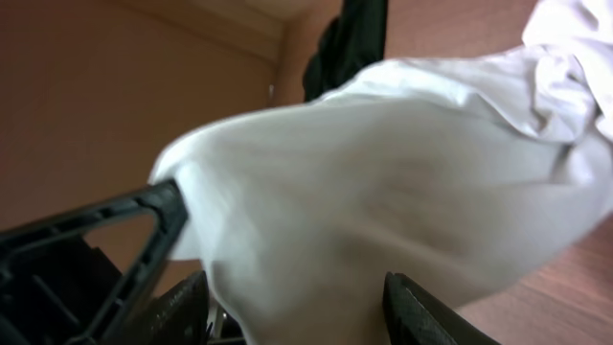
> left/right distance from the fingertips to the white cloth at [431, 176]
1: 57 millimetres to the right
2: 57 millimetres to the left
1
> Quick one: in the hand's frame, is the white cloth up or down from the tool line, and how far? Report lengths in millimetres.
12 millimetres up
> If I'm looking through this camera, how far away is the white cloth?
1: 138 millimetres
2: 199 millimetres
1
